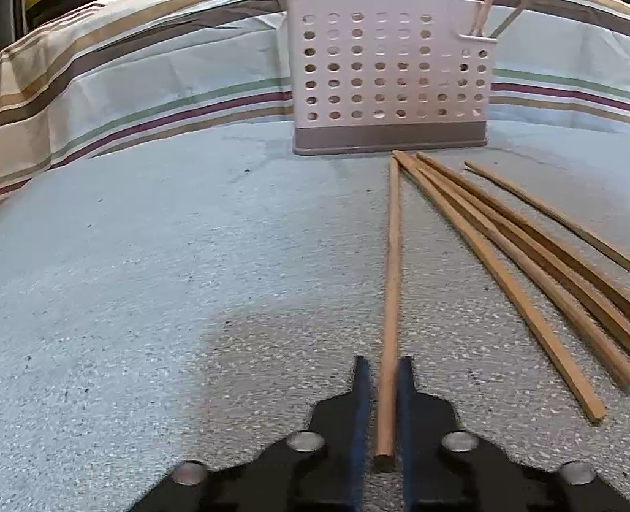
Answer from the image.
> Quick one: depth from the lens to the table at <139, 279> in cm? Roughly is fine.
19
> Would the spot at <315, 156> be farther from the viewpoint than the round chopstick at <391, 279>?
yes
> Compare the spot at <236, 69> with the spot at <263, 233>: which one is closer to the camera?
spot at <263, 233>
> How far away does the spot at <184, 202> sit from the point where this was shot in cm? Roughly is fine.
27
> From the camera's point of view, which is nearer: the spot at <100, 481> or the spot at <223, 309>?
spot at <100, 481>
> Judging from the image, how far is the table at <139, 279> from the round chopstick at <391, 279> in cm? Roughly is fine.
14
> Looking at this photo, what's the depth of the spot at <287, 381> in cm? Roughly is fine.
13
